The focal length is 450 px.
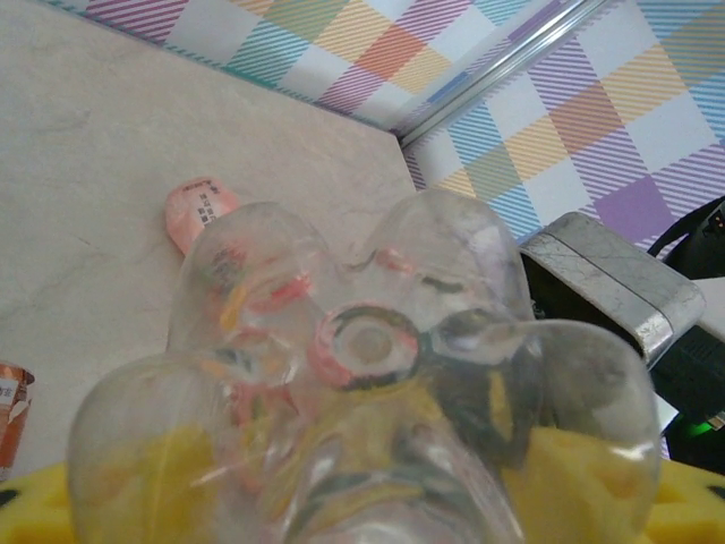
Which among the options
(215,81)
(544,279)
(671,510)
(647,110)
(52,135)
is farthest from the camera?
(647,110)

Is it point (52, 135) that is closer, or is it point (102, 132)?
point (52, 135)

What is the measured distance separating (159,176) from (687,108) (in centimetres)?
72.1

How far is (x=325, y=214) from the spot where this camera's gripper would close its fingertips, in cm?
54.1

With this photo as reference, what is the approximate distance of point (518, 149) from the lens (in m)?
0.800

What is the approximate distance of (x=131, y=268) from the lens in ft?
1.280

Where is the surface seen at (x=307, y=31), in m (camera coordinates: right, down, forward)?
(-0.066, -0.330, 0.602)

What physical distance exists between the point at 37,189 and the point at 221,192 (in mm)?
146

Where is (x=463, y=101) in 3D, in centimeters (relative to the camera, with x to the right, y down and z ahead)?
(20.4, -32.6, 84.0)

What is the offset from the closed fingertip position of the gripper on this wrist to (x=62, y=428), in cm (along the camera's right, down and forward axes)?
(-20.6, 7.4, 21.5)

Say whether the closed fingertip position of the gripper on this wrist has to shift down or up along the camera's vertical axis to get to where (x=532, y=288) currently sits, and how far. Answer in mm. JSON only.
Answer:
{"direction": "up", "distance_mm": 31}

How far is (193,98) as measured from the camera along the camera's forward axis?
0.526m

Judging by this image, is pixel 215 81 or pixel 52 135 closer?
pixel 52 135

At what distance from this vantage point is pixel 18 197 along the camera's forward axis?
1.138 feet

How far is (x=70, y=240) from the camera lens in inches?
14.25

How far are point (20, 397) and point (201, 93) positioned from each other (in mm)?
406

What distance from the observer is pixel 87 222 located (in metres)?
0.378

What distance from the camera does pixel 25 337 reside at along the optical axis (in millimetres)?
314

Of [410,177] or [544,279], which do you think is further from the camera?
[410,177]

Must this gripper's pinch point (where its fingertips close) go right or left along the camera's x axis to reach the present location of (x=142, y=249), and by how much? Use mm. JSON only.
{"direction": "left", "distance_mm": 196}

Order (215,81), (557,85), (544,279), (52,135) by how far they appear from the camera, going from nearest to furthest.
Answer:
(544,279) < (52,135) < (215,81) < (557,85)

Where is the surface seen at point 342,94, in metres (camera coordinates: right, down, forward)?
(-0.023, -0.303, 0.751)

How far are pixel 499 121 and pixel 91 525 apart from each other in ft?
2.888

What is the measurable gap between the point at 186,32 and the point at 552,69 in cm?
59.0

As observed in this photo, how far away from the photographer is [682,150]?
2.110 feet

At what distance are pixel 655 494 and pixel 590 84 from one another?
0.815 m

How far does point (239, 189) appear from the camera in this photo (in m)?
0.520
